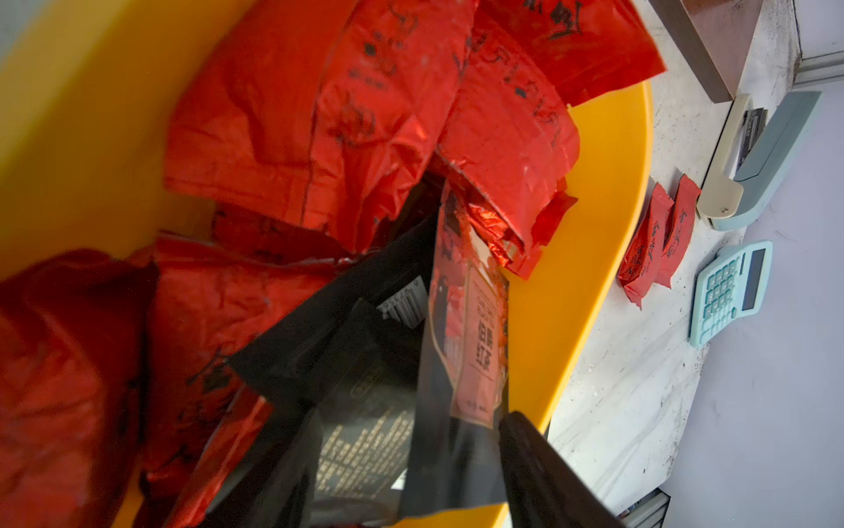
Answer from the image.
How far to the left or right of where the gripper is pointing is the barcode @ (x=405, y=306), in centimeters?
Left 0.3cm.
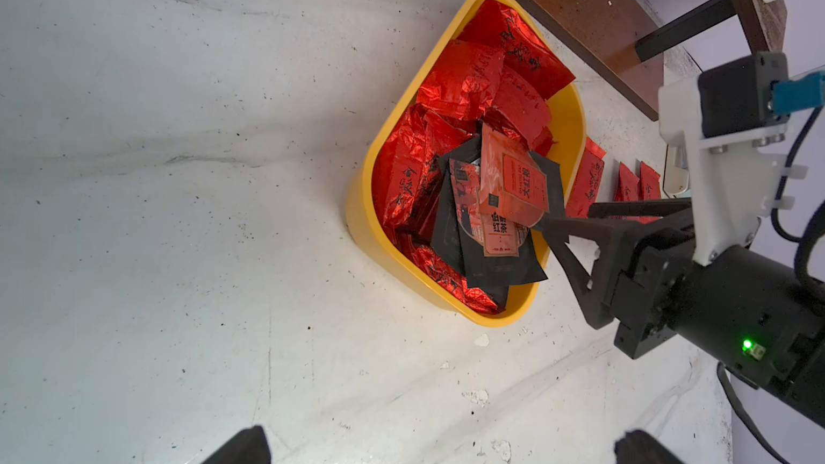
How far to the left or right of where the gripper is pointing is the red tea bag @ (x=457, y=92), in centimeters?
Right 0.8cm.
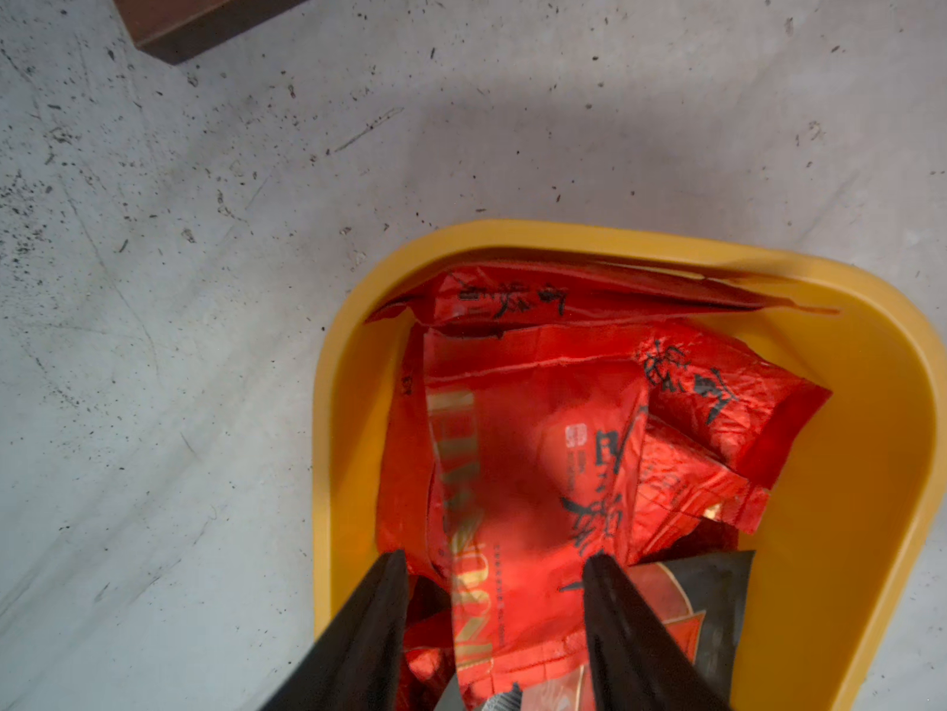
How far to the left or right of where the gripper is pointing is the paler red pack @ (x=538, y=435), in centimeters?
Right 0.9cm.
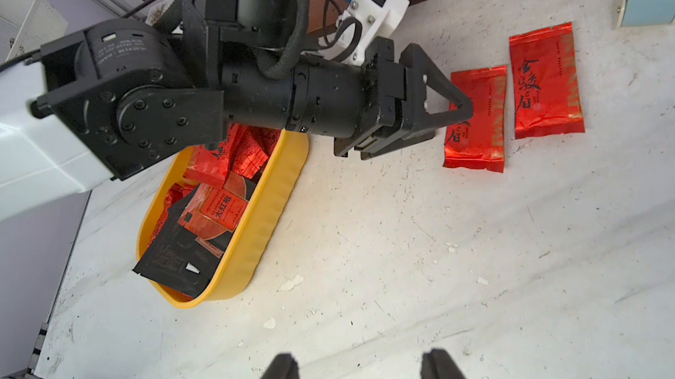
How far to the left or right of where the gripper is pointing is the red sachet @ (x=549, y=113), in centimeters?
Right 16.9cm.
